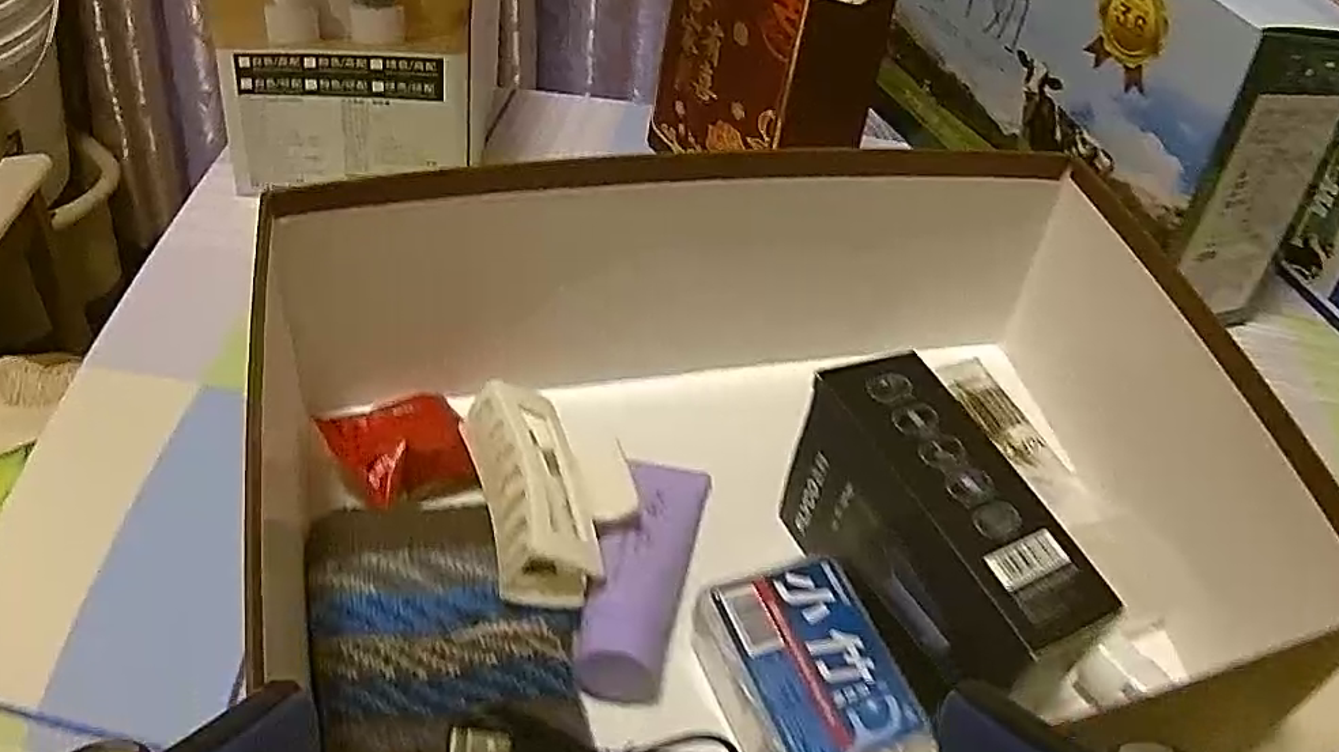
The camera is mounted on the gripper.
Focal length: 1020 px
Side to side, the width of the black box located at (x=901, y=483) is about 69 millimeters.
Between the red wrapper located at (x=395, y=452) and the brown box located at (x=780, y=10), the one lying at greater depth is the brown box.
The distance from the camera to the black box located at (x=901, y=483) is 325 millimeters.
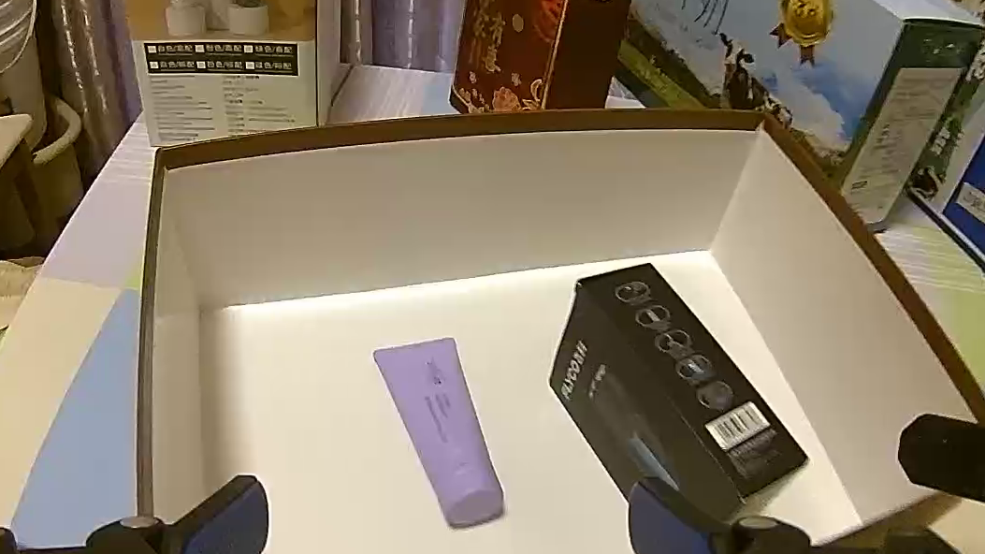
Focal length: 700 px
Side to side, the width of the lilac tube is about 34 millimeters.
Between the lilac tube and the black box, the one lying at greater depth is the lilac tube.
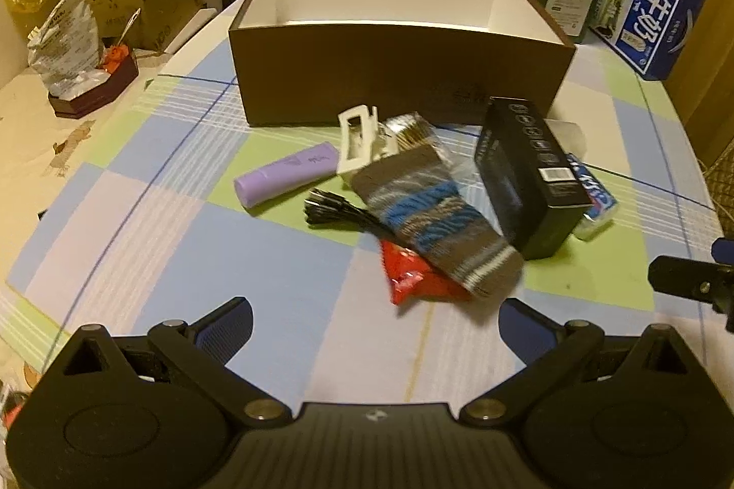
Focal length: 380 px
Between the lilac tube and the black box located at (x=536, y=195), the one lying at greater depth is the lilac tube.
